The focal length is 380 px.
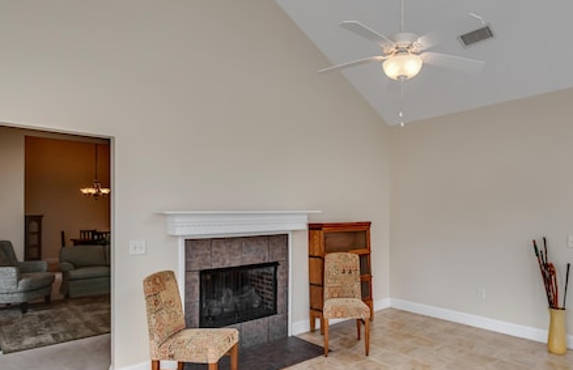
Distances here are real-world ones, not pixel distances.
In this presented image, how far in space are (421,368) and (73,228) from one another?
30.5ft

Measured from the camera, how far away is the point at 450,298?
4.84 meters

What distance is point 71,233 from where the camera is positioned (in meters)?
9.94

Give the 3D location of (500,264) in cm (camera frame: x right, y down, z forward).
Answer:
(263, 98, 433)

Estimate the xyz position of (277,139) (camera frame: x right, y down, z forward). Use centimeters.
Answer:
(-8, -53, 459)

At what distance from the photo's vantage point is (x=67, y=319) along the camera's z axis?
5.35 metres

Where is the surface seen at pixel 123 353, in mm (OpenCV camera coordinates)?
(-1415, 1494, 3400)

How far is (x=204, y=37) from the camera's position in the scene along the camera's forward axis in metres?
4.05

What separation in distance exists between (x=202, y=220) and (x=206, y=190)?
0.38 meters

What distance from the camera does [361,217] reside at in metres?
5.38

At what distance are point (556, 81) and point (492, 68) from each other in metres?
0.67

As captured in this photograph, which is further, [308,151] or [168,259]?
[308,151]

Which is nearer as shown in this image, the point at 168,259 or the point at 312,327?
the point at 168,259

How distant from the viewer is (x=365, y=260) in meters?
5.02

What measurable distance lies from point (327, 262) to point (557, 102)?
311 centimetres

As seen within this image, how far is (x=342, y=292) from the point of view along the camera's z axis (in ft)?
14.2

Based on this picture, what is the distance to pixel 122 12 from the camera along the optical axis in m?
3.57

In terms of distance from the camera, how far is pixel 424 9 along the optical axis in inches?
151

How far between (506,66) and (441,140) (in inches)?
52.3

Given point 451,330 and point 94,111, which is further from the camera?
point 451,330

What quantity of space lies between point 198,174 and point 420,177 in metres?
3.14
